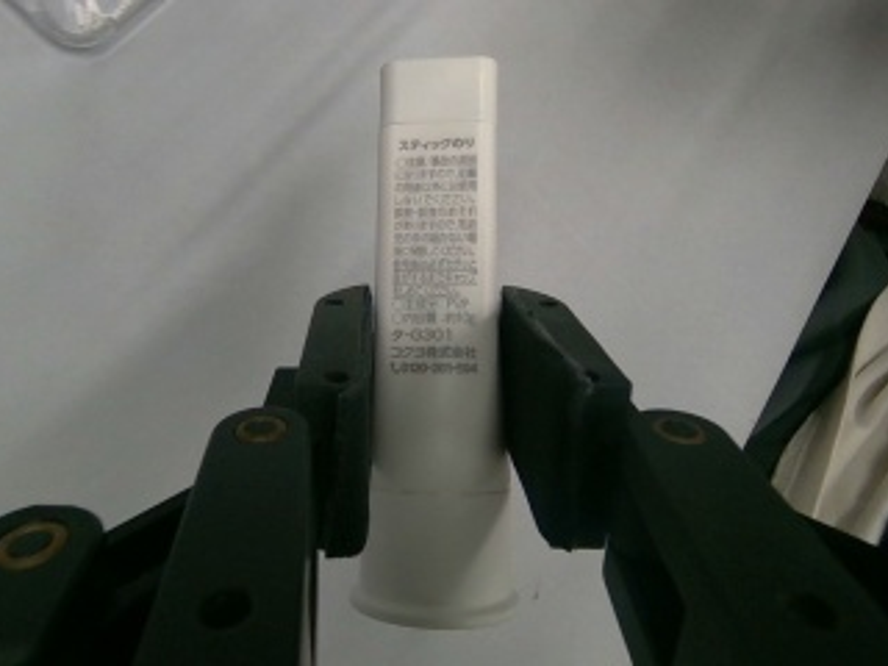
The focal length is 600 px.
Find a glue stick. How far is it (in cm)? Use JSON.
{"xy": [437, 334], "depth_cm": 9.1}
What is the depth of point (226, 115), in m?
0.144
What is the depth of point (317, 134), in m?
0.152
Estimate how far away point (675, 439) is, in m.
0.070
